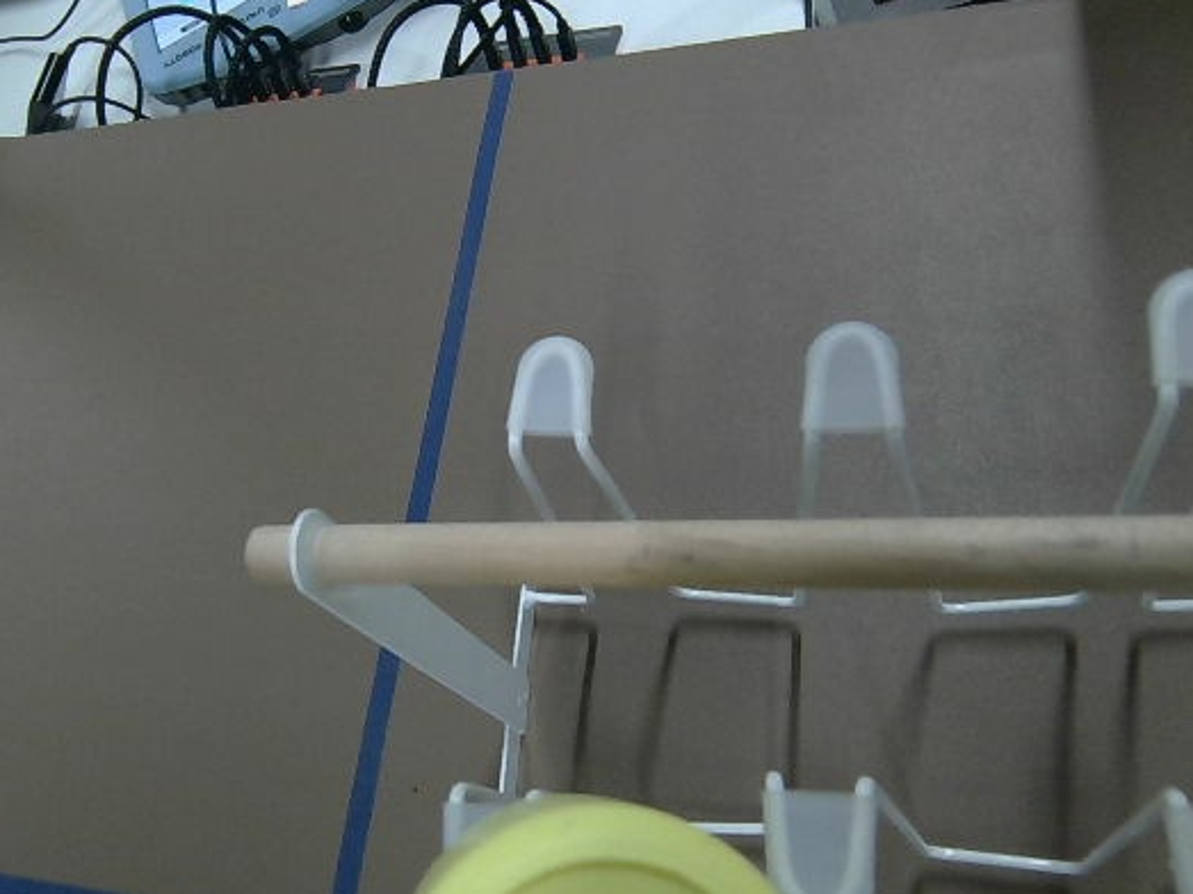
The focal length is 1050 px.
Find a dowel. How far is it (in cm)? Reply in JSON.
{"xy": [1180, 550], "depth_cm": 17.6}
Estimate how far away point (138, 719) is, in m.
0.437
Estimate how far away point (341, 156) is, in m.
0.528
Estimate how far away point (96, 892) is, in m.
0.411
